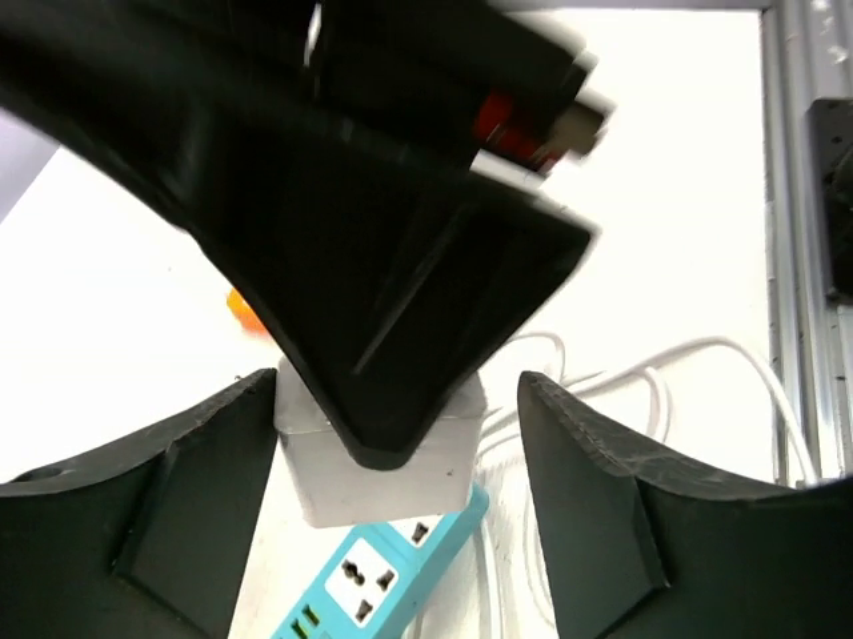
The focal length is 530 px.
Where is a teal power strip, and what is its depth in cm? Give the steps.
Location: (387, 569)
Opposite edges: (345, 540), (425, 600)
Size in pixels = √((425 - 345)² + (600 - 540)²) = 100 px
Real size ≈ 5.6 cm
Depth = focal length × real size / size in pixels = 530 × 5.6 / 100 = 29.7 cm
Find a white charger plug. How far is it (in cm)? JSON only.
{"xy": [341, 493], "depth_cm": 14.9}
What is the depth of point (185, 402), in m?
0.400
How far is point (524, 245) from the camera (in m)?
0.092
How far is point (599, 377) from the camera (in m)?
0.360
